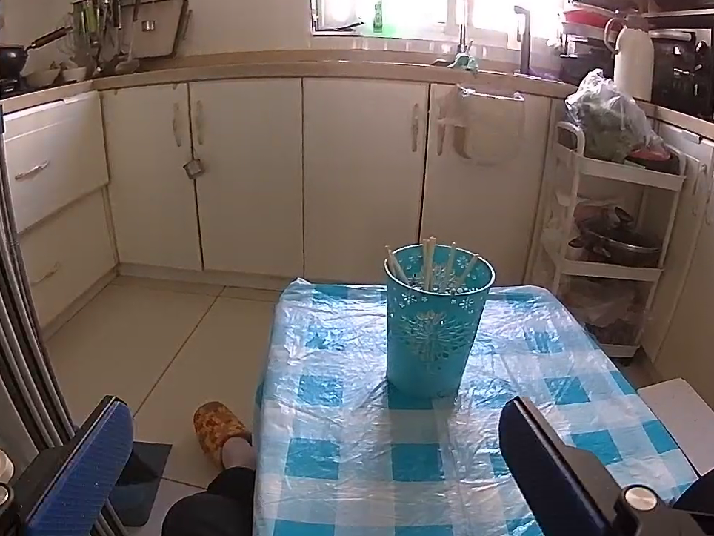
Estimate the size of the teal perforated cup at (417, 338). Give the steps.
Actual size ~ 19.8 cm
Edges: (399, 395), (447, 245)
Size in pixels = sqrt((447 - 399)**2 + (395 - 245)**2) = 157 px
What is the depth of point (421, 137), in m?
1.250
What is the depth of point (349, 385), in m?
0.560
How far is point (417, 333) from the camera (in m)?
0.490
